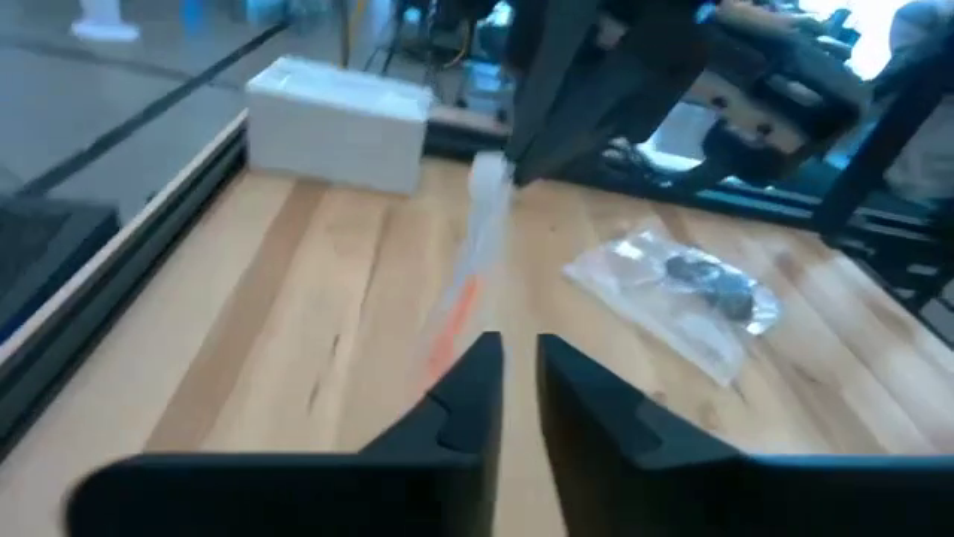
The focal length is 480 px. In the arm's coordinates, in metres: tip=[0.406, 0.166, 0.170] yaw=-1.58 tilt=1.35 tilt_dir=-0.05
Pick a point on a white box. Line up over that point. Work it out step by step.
White box: pixel (336, 120)
Spot straight below the gripper: below the image
Error right in the image ≈ -0.129 m
Error up in the image ≈ 0.354 m
Image right, in the arm's axes = (cos(yaw), sin(yaw)) = (cos(-1.58), sin(-1.58)) = (-0.009, -1.000)
Image up, in the arm's axes = (-sin(yaw), cos(yaw)) = (1.000, -0.009)
Move = error right · image right + error up · image up = -0.129 · (-0.009, -1.000) + 0.354 · (1.000, -0.009) = (0.355, 0.126) m
Goal = tip + move = (0.406, 0.166) + (0.355, 0.126) = (0.761, 0.292) m
Distance to move = √(0.355² + 0.126²) = 0.377 m
Lined up before moving (within 0.02 m)? 0.377 ≥ 0.02, so no
